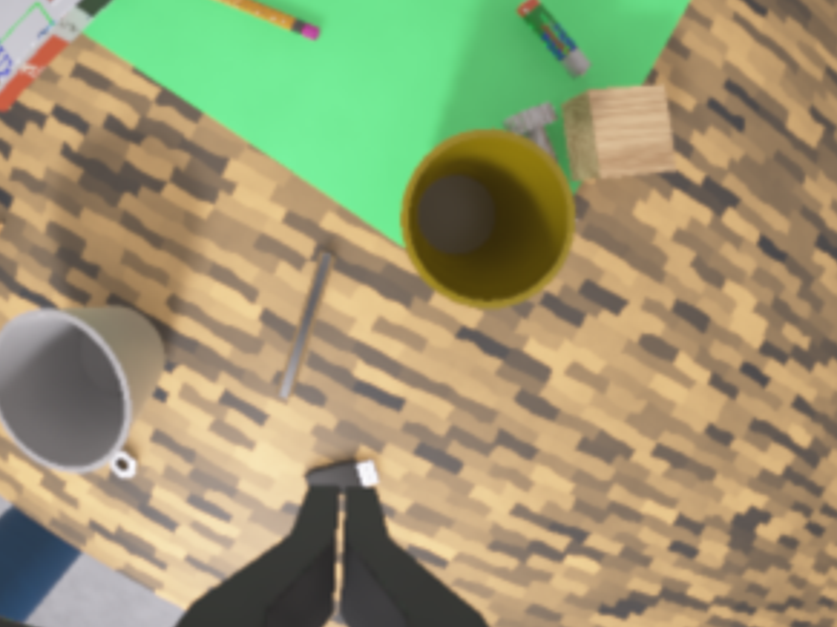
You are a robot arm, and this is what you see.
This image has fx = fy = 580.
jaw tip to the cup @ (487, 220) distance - 21.3 cm
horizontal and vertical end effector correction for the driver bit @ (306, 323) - 2.3 cm to the left and 0.6 cm up
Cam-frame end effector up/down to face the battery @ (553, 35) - up
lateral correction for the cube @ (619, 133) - right
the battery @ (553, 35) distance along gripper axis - 18.0 cm
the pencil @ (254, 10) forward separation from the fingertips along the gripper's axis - 19.2 cm
